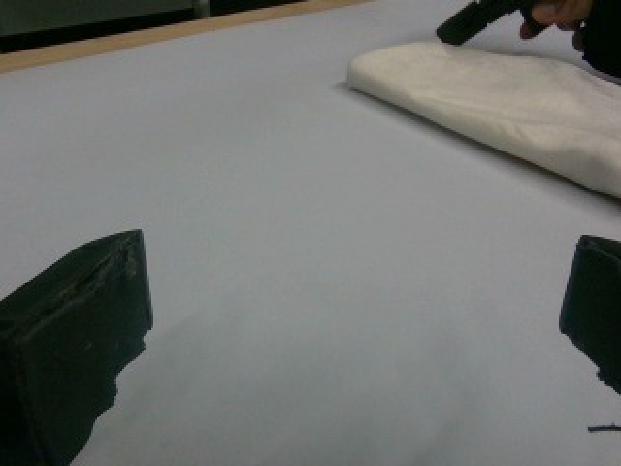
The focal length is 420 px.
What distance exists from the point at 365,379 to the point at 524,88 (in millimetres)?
251

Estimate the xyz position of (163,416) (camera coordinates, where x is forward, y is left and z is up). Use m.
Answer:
(0.134, 0.047, -0.058)

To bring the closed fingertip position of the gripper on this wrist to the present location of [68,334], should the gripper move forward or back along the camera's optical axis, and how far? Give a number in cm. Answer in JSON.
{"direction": "back", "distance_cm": 4.9}

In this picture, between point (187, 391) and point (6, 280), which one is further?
point (6, 280)

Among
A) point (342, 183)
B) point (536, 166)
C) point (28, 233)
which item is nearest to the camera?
point (28, 233)

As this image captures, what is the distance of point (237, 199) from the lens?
0.709 feet

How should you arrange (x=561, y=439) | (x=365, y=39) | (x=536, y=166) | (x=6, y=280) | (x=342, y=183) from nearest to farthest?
(x=561, y=439)
(x=6, y=280)
(x=342, y=183)
(x=536, y=166)
(x=365, y=39)

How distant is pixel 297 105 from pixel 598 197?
0.639 ft

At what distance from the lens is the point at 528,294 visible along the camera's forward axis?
17.7 centimetres

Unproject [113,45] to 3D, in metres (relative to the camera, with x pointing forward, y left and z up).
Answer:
(0.418, 0.195, 0.186)

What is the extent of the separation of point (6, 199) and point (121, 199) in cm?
5.5

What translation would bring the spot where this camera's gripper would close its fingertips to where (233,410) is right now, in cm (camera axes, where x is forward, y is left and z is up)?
(2.3, 3.6, -5.0)

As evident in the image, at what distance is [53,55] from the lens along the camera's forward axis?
1.287 ft

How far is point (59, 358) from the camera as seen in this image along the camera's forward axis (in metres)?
0.063

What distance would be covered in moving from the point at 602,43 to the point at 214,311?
0.365 m

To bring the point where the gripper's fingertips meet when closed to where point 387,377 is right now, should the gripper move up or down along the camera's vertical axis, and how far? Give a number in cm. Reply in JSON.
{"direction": "down", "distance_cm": 4.3}

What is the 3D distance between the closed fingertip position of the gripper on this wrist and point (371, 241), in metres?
0.085

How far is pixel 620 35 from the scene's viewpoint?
1.045 ft

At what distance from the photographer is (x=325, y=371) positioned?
14.8 cm

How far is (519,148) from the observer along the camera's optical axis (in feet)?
0.832

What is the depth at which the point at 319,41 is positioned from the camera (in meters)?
0.398

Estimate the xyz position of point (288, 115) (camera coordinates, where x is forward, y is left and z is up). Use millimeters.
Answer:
(284, 15, 79)

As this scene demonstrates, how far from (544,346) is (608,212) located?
11.1 centimetres

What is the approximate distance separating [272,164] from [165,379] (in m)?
0.135

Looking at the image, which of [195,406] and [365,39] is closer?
[195,406]

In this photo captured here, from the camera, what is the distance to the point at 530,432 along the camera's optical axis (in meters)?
0.135

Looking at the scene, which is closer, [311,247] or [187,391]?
[187,391]
